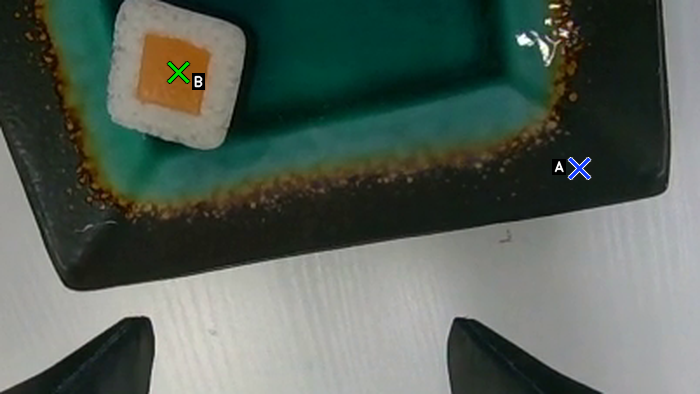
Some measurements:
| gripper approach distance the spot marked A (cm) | 7 |
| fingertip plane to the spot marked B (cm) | 9 |
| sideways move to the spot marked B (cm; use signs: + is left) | +4 |
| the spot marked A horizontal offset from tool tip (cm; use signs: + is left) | -9 |
